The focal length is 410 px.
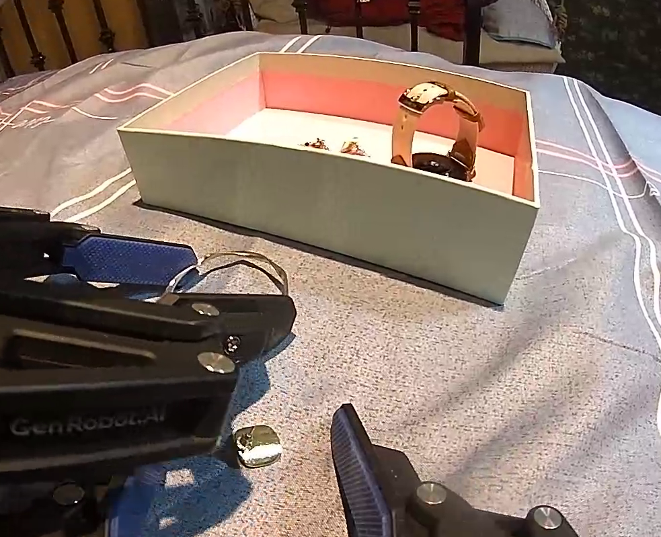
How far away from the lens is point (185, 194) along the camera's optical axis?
0.196 m

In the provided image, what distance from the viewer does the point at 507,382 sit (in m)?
0.126

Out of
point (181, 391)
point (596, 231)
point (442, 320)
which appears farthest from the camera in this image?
point (596, 231)

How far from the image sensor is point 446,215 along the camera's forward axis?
14.6 cm

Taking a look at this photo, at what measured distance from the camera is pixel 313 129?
0.916ft

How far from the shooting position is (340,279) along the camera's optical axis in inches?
6.65

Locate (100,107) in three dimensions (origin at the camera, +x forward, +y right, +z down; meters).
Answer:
(0.324, -0.206, -0.158)

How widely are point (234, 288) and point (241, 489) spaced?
0.271ft

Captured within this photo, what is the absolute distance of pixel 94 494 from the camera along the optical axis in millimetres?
59

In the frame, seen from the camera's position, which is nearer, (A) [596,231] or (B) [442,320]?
(B) [442,320]

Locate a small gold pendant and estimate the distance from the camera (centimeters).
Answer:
[258, 445], 11.0 centimeters

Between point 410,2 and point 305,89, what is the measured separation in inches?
22.93

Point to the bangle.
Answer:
(247, 266)

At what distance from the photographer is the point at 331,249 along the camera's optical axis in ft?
0.591

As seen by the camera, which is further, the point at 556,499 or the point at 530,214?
the point at 530,214

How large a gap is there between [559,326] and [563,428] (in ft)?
0.142

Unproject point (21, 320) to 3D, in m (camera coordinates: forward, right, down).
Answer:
(0.053, -0.049, 0.008)

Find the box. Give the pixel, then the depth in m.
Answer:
[335,203], 0.164 m

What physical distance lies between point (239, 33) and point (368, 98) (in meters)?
0.285

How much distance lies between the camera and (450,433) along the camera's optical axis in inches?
4.56
